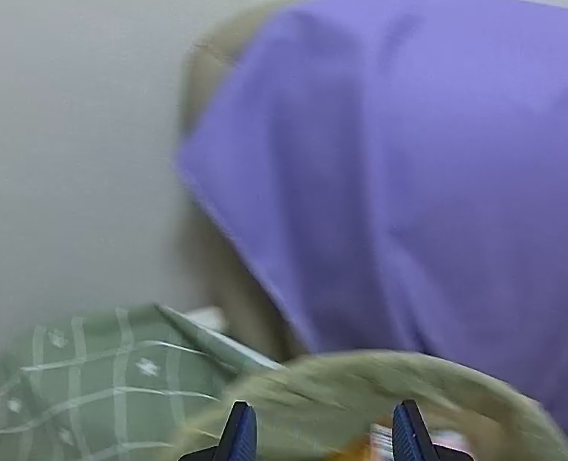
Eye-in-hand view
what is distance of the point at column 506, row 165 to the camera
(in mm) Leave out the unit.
251

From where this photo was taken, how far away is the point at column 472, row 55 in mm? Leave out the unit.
261

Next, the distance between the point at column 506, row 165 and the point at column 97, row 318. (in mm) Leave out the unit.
350

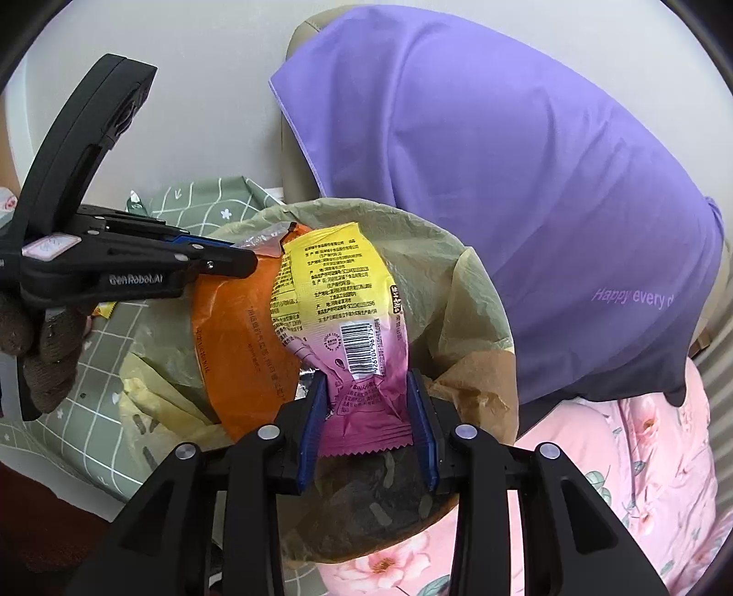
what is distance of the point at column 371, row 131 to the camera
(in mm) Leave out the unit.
210

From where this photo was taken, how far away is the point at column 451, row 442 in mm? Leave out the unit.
72

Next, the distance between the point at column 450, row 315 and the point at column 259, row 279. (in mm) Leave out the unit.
111

